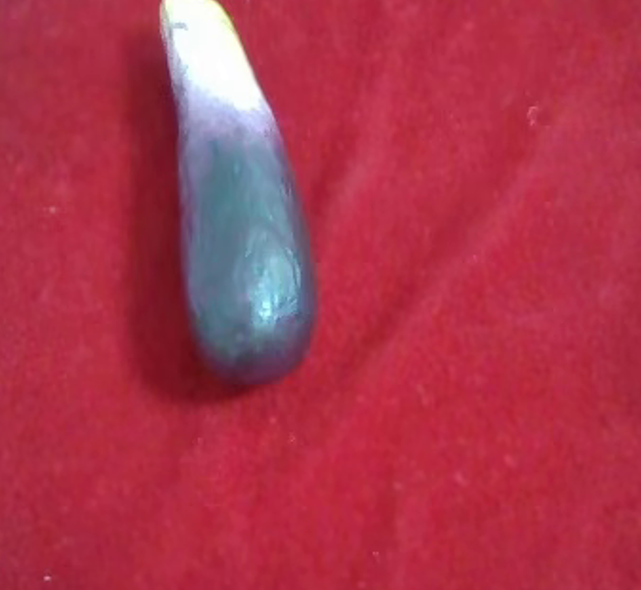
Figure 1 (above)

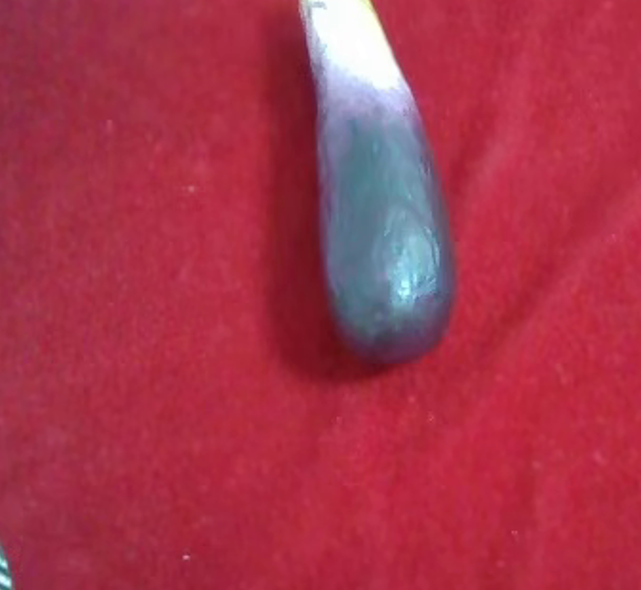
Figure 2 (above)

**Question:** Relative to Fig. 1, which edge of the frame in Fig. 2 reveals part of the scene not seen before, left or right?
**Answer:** left

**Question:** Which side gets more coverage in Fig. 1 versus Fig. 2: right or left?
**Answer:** right

